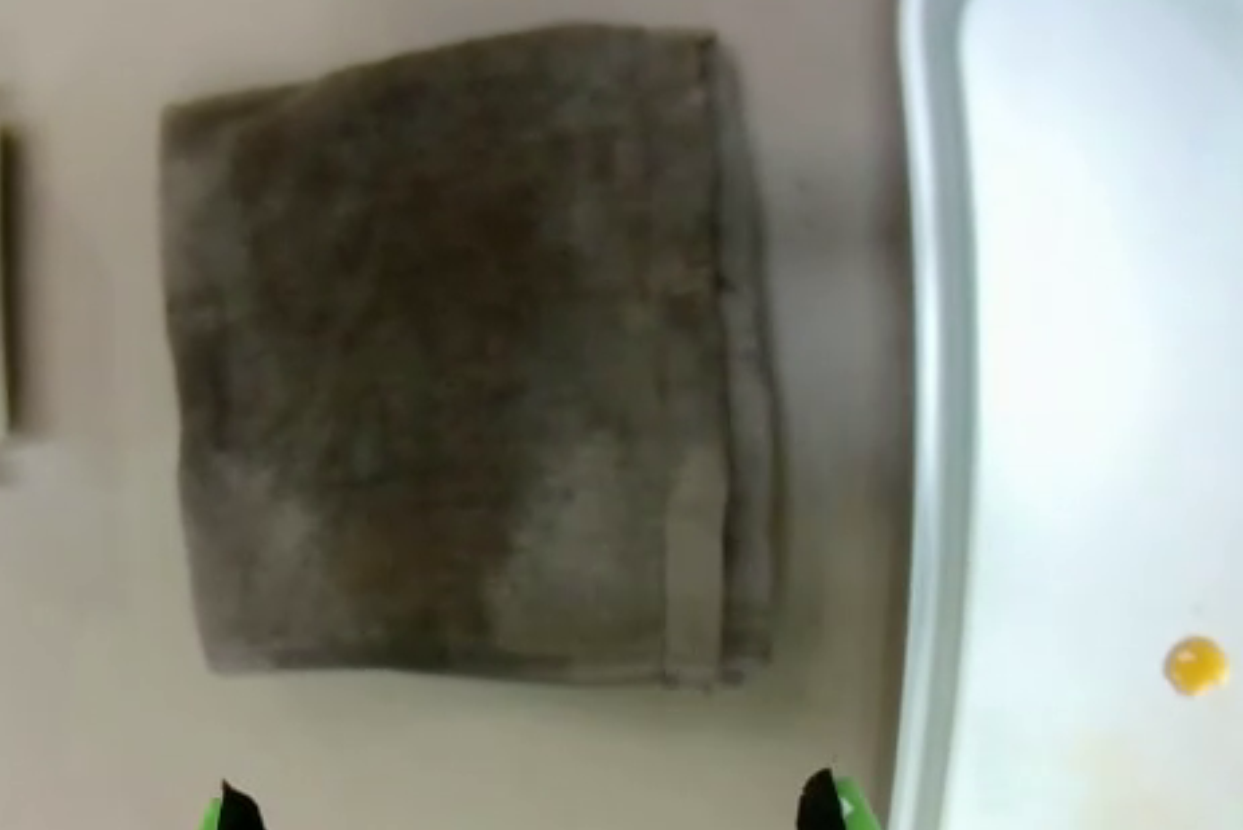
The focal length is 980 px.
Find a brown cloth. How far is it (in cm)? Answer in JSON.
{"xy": [471, 350], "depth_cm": 24.4}
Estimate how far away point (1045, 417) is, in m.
0.210
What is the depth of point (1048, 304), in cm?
20.5
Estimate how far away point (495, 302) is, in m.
0.238
